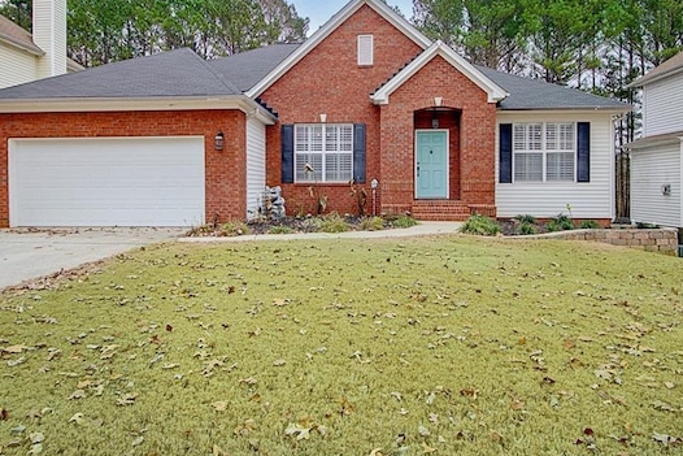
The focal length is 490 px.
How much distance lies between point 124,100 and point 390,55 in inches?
301

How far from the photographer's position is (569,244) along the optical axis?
10100 millimetres

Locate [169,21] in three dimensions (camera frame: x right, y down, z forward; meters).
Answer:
(-10.11, -12.12, 27.79)

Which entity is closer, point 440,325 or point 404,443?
point 404,443

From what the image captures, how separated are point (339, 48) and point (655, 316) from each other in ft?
37.9

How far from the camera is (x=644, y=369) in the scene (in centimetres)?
398

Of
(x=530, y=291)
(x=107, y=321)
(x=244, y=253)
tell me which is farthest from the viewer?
(x=244, y=253)

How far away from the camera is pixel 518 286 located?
6.28 metres

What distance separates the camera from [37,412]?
3.12m

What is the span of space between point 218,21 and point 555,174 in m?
22.3

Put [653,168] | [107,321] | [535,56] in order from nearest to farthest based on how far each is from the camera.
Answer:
1. [107,321]
2. [653,168]
3. [535,56]

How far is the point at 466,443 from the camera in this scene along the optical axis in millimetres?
2947

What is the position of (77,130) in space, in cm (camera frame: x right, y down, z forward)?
(-650, -239, 1164)

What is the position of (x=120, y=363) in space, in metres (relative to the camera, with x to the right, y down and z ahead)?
(-1.75, 1.06, 3.82)

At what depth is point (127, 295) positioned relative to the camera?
553 centimetres

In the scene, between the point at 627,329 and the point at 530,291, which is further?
the point at 530,291

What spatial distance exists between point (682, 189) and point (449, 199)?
8.26 metres

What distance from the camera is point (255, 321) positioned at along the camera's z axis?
4.72 metres

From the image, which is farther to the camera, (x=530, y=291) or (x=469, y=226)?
(x=469, y=226)

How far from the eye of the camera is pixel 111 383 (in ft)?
11.5

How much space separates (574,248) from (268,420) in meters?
8.21

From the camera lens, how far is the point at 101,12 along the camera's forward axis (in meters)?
27.6

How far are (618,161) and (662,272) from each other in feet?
65.3
